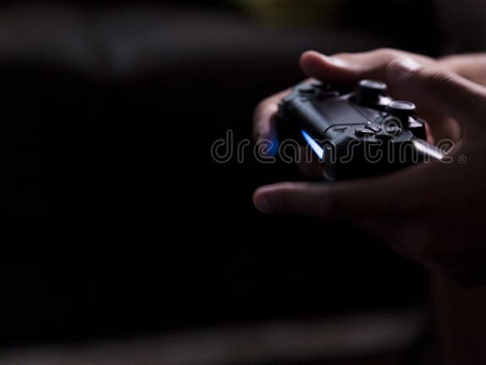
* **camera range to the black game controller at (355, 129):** 0.612 m.
